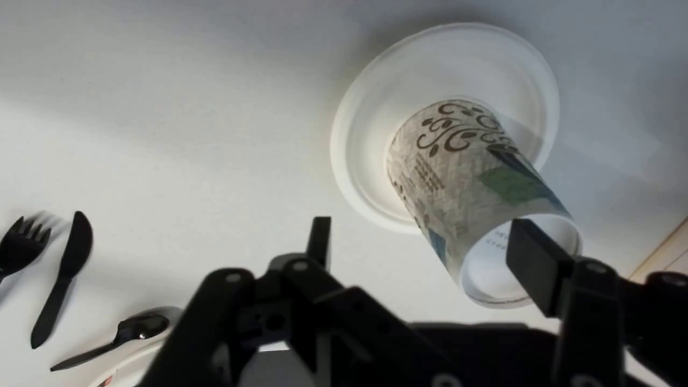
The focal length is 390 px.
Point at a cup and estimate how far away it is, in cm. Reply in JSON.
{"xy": [473, 188], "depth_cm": 19.5}
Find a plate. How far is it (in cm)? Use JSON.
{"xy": [462, 70], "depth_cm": 24.3}
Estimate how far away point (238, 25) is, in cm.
21.5
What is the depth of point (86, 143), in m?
0.244
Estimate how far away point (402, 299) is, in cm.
36.8
